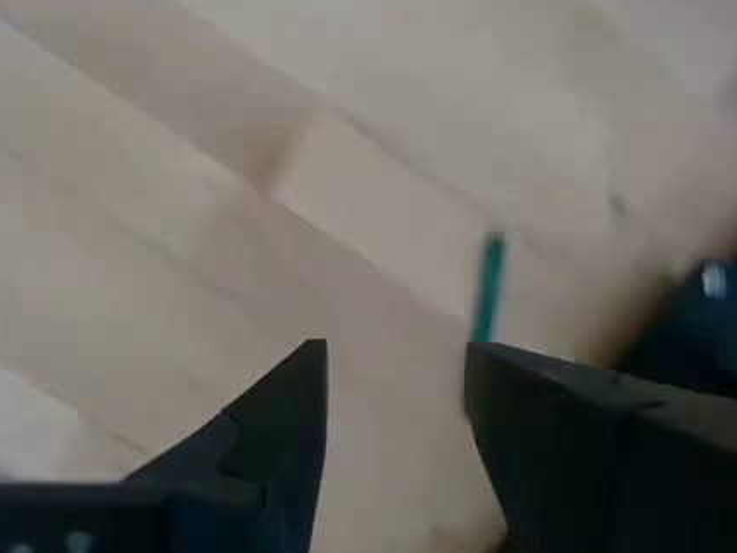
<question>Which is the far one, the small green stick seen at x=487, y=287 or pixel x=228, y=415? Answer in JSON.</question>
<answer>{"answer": "small green stick seen at x=487, y=287"}</answer>
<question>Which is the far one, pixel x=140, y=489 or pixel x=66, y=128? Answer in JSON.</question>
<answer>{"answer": "pixel x=66, y=128"}</answer>
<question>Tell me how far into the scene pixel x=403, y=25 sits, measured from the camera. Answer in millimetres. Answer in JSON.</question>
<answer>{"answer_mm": 239}</answer>
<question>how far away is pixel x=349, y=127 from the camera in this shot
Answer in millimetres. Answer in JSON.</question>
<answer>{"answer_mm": 248}</answer>
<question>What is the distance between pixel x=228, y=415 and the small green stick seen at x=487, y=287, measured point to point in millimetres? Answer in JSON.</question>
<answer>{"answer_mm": 210}</answer>
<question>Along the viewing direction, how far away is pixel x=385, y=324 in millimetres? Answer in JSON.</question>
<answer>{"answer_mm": 269}</answer>
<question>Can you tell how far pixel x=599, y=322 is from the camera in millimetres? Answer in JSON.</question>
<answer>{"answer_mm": 268}</answer>
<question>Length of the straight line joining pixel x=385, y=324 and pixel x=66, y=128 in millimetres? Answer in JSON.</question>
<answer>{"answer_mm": 173}</answer>
